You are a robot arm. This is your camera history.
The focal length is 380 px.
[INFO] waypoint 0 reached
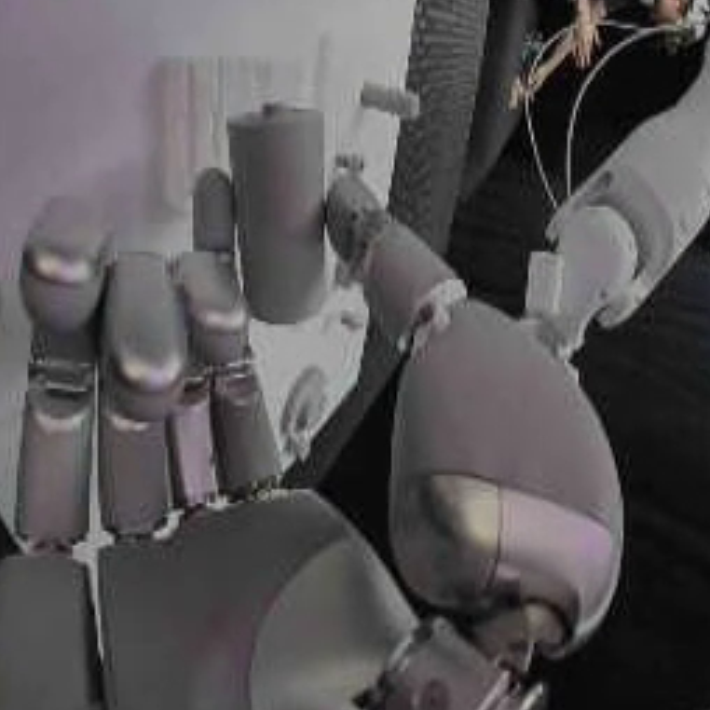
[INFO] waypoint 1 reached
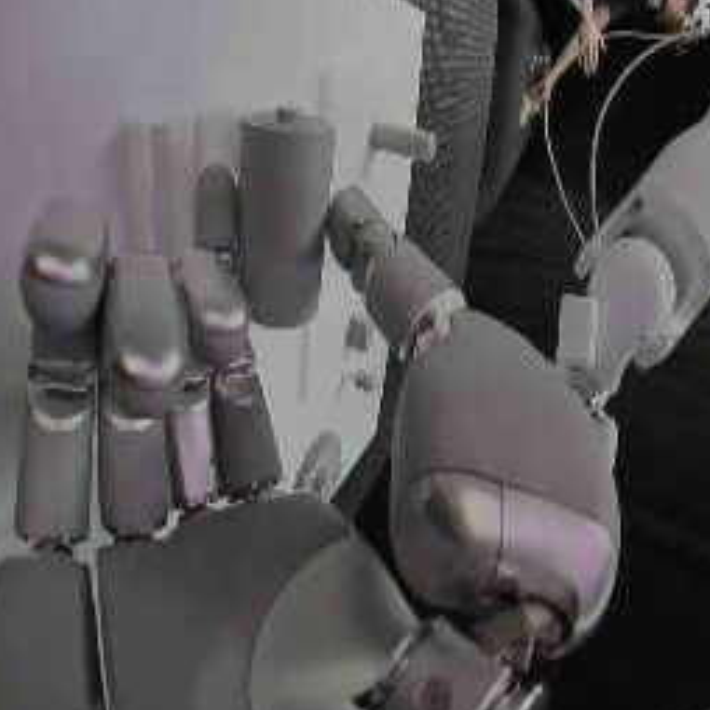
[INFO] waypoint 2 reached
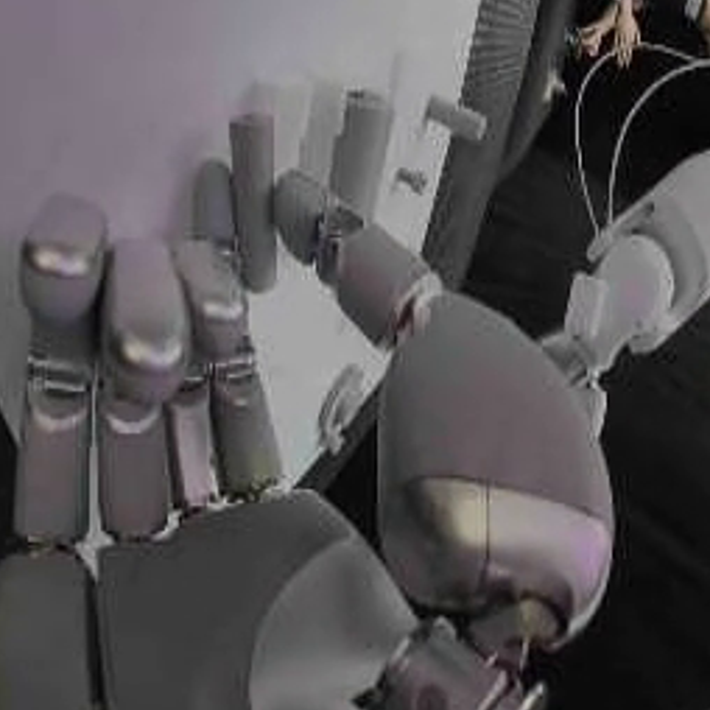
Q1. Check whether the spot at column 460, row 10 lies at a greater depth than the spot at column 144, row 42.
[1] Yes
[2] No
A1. 1

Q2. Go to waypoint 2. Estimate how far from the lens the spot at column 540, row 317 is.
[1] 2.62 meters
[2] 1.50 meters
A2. 2

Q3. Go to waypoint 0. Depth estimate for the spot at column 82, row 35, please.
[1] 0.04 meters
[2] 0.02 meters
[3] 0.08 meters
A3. 3

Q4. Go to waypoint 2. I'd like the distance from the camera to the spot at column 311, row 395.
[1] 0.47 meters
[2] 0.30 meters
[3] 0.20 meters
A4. 2

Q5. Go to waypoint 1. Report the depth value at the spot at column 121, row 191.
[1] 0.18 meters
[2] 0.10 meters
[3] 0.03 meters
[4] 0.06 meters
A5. 2

